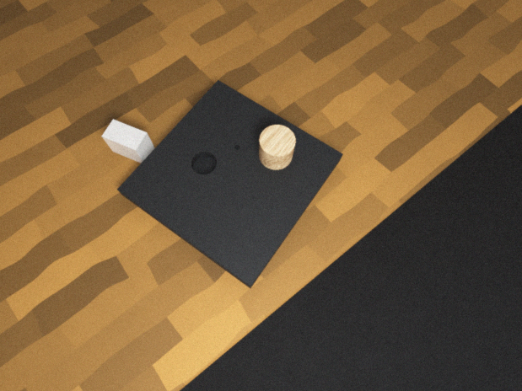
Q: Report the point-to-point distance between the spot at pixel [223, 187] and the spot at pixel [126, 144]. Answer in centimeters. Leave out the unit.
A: 12.6
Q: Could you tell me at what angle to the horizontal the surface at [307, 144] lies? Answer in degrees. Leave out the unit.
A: 0
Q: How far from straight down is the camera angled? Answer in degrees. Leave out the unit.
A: 22
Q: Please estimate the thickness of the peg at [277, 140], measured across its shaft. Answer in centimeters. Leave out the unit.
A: 4.1
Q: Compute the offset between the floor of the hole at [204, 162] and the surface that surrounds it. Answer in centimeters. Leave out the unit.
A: 1.3
